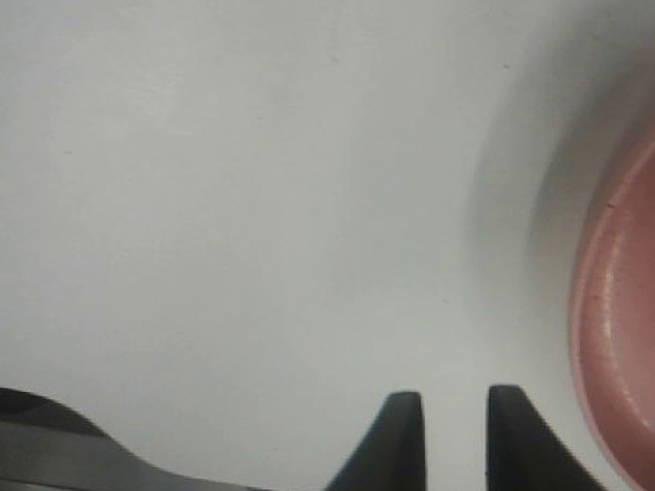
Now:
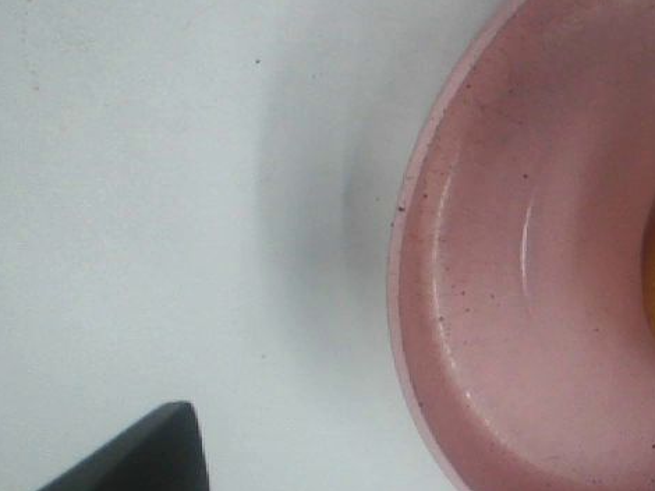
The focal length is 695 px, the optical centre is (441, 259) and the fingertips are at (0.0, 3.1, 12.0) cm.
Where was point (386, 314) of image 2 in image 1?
[569, 285]
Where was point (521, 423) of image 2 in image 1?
[645, 390]
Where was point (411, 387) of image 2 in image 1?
[578, 346]
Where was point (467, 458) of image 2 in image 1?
[601, 407]
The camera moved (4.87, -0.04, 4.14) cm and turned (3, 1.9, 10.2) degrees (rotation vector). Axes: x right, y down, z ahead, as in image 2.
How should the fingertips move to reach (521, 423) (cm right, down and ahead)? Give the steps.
Same point in image 1: (645, 390)
Lens distortion: small
Without the rotation = (645, 390) rotated by (-3, -1.9, -10.2) degrees = (645, 390)
Disparity in x = 645 - 521 = 124 px
Pixels from centre = 645 - 441 = 204 px
Depth = (focal length · move right - pixels from centre · move ahead) / disparity = (695 · 4.87 - 204 · 4.14) / 124 = (3384.65 - 844.56) / 124 = 2540.09 / 124 = 20.5 cm
Right of the camera = (x - centre x) · depth / focal length = (521 - 441) · 20.5 / 695 = 2.4 cm
Down from the camera = (y - centre y) · depth / focal length = (423 - 259) · 20.5 / 695 = 4.8 cm
Offset = (right, down, depth) - fingertips = (2.4, 4.8, 20.5) - (0.0, 3.1, 12.0) = (2.4, 1.7, 8.5) cm
Would the fingertips close on that exact spot? no
